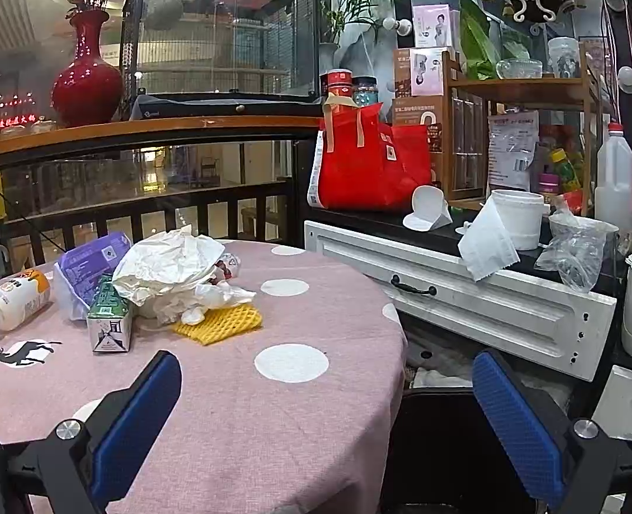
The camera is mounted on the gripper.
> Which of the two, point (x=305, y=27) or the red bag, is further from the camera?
Comparing how far point (x=305, y=27) and the red bag are from the camera, the farther is point (x=305, y=27).
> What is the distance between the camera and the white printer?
I can't tell, because I don't see any white printer.
